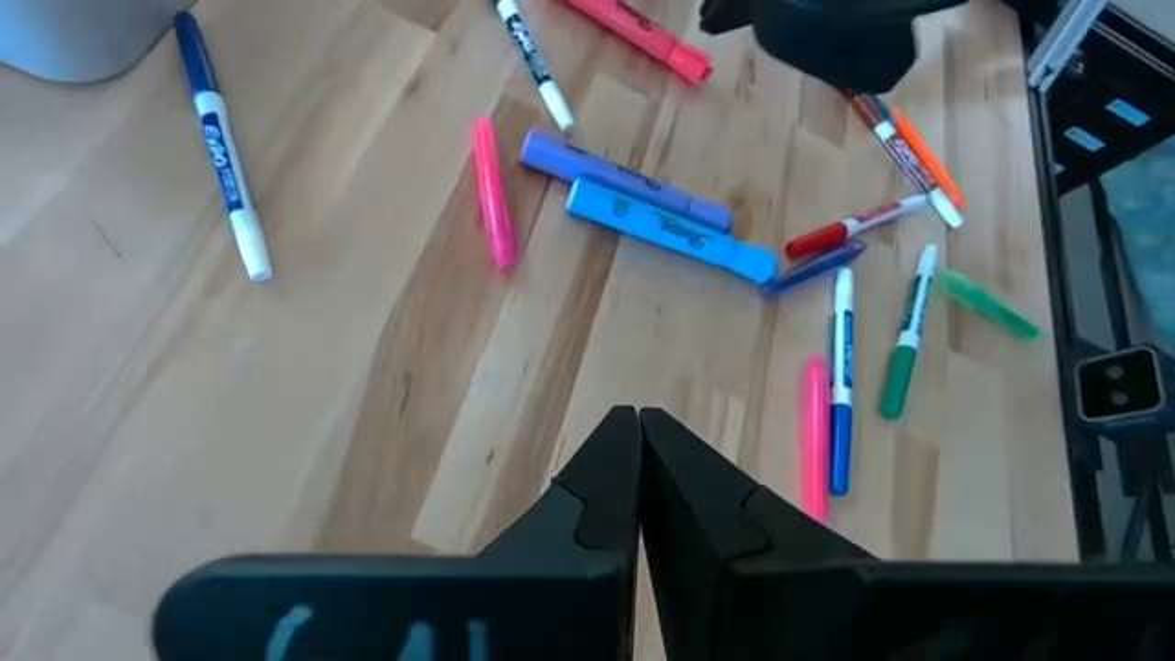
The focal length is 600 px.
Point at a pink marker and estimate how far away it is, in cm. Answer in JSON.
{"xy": [496, 213], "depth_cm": 28.6}
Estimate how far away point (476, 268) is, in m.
0.281
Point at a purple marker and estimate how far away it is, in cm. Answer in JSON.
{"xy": [553, 156], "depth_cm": 30.5}
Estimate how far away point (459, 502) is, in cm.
24.0
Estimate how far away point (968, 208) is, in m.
0.432
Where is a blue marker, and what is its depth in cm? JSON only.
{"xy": [601, 204], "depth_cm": 30.3}
